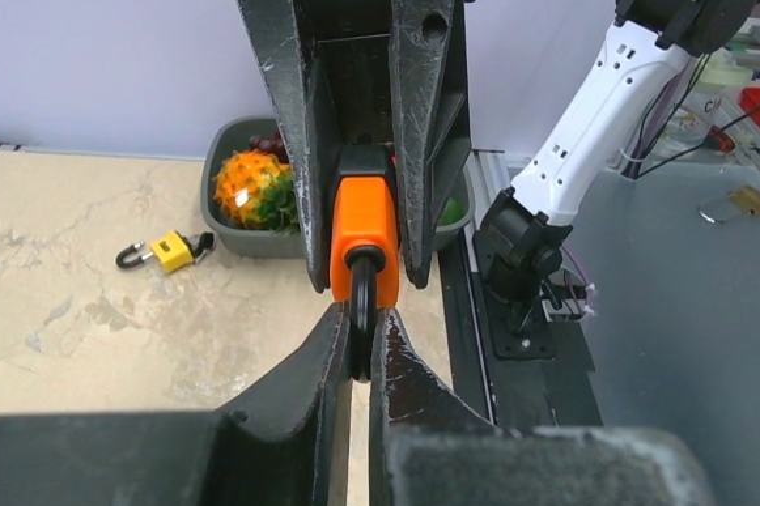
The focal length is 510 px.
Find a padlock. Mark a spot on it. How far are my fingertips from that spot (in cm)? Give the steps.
Where the fingertips would meet: pixel (364, 317), depth ≈ 14.8 cm
Padlock: pixel (173, 249), depth ≈ 61.2 cm
Forward = object depth − fingertip depth = 61.2 − 14.8 = 46.4 cm
Right of the fingertips ≈ -25.7 cm
Down from the fingertips ≈ -0.5 cm
Straight-line distance = √(forward² + right² + down²) = √(46.4² + (-25.7)² + (-0.5)²) = 53.0 cm
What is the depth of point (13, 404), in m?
0.491
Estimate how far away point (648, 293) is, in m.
0.659
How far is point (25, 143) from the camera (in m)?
0.817
